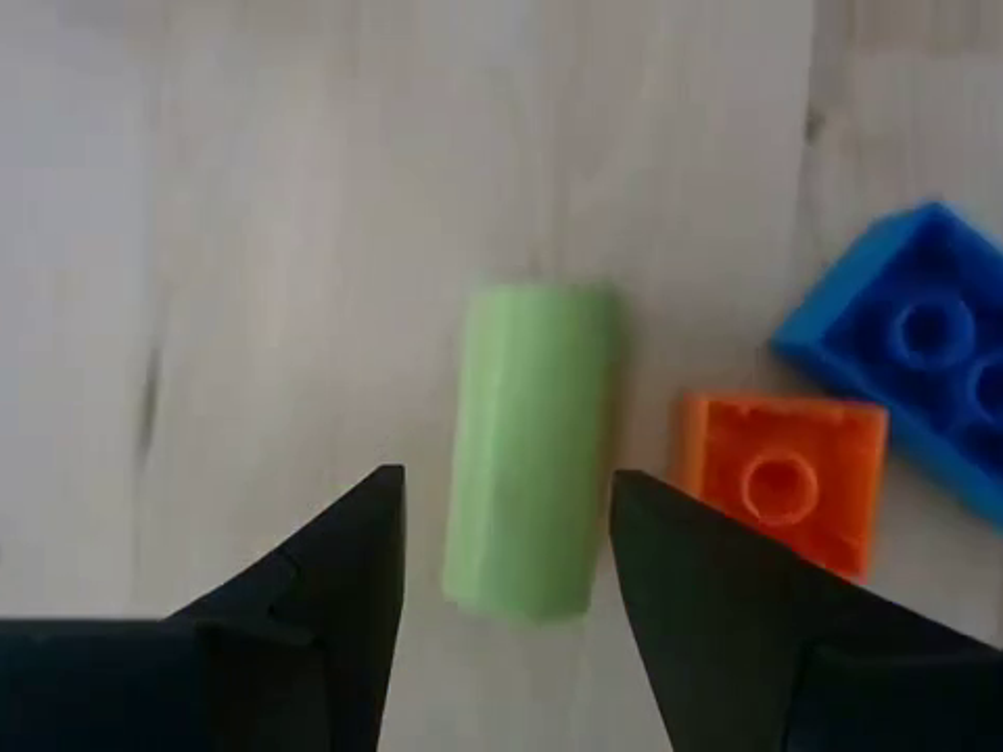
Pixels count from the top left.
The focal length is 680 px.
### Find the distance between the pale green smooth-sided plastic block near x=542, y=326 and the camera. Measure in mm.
123

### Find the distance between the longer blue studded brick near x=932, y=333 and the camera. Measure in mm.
118

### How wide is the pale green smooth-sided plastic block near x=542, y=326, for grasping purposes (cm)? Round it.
3

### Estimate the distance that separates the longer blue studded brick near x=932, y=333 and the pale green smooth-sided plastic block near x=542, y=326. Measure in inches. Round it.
3

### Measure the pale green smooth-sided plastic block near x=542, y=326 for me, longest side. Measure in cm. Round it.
6

